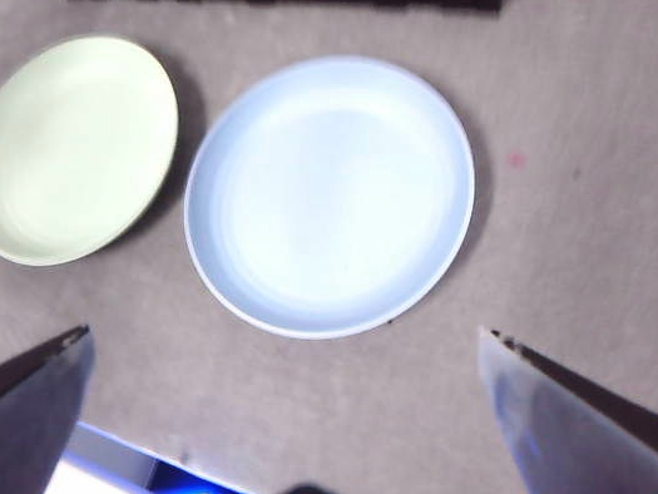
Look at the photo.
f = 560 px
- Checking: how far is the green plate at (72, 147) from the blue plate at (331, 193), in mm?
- 237 mm
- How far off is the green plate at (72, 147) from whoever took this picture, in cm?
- 48.4 cm
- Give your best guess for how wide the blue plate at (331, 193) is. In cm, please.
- 20.3 cm
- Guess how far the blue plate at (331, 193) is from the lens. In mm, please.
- 400 mm
